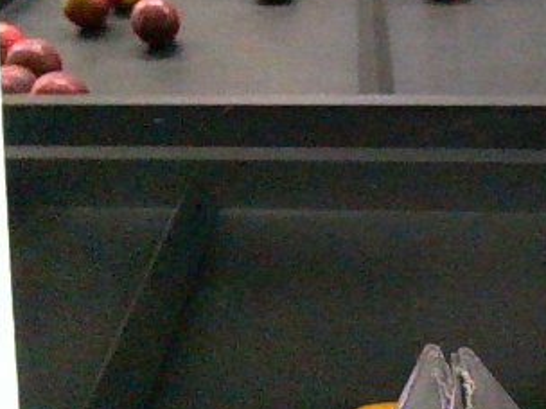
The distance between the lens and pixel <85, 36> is 1373 millimeters.
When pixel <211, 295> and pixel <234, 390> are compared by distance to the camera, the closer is pixel <234, 390>.
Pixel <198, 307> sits 716 millimeters from the camera.
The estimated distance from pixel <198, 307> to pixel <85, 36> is 817 millimeters.
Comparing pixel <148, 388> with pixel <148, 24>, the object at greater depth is pixel <148, 24>.
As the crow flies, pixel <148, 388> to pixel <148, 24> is 820 millimeters.
